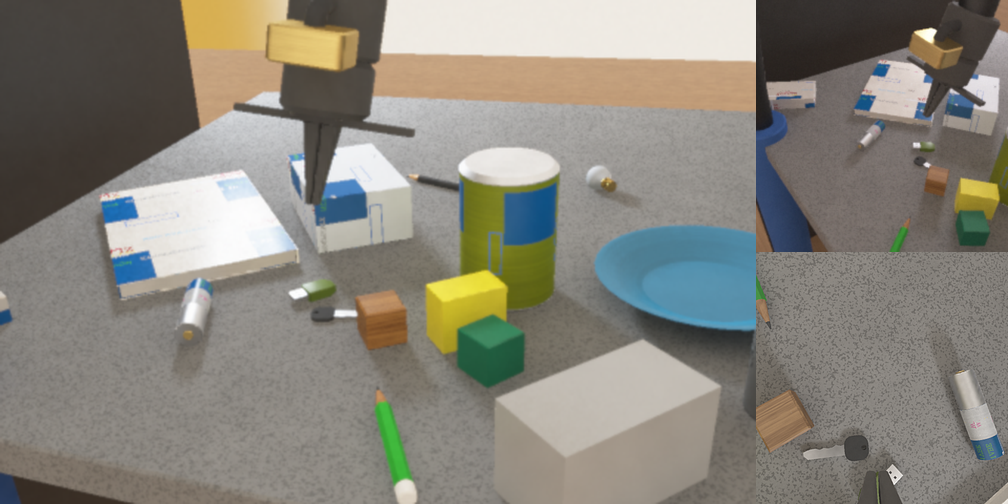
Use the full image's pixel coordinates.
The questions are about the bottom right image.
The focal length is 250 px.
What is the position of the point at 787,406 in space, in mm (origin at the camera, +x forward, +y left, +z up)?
(160, 62, -19)

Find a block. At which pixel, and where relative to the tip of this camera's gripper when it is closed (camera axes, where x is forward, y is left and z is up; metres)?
(781,420), offset (0.055, 0.064, 0.016)

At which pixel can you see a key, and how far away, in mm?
[845, 449], 190 mm

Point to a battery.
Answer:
(976, 415)

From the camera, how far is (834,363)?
0.654 ft

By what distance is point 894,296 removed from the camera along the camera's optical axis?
0.711 feet

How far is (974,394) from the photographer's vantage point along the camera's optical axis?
0.644 ft

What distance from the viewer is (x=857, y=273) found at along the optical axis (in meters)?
0.21

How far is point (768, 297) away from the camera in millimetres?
196

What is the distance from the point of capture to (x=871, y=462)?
0.641ft

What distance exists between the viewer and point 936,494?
0.663 feet

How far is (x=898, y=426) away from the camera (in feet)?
0.67
